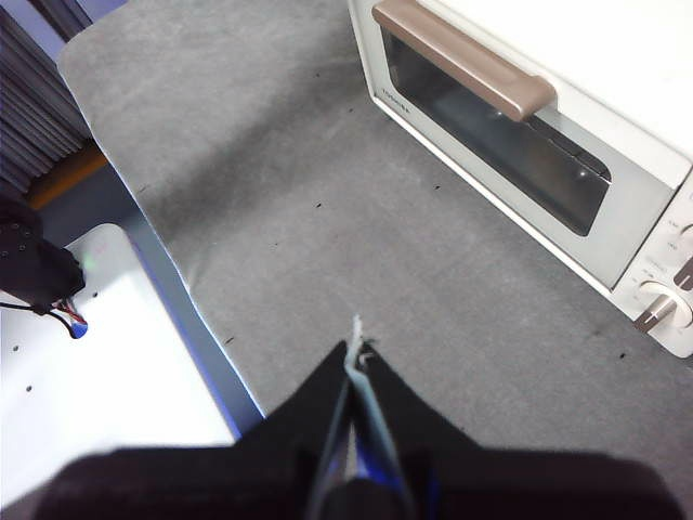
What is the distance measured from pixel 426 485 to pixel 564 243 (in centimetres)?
35.1

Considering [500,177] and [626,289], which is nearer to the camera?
[626,289]

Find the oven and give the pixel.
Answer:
(541, 142)

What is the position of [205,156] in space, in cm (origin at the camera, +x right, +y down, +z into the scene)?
(-17.0, -11.6, 55.5)

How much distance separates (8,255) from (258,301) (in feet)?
0.690

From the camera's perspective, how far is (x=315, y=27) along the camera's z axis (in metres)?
0.612

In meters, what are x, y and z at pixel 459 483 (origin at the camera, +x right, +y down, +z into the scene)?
(0.011, 0.025, 0.053)

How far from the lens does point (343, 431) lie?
0.106 metres

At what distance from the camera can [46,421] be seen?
44.4 cm

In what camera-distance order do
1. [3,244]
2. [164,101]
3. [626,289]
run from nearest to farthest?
[626,289]
[3,244]
[164,101]

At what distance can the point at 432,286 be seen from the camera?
435 mm

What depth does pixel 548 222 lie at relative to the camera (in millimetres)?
378

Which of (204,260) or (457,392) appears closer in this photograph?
(457,392)

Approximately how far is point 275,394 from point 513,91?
300 millimetres

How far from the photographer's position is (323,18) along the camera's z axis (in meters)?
0.616

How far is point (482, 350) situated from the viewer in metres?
0.402

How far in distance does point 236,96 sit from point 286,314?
291mm

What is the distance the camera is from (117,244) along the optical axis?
20.39 inches
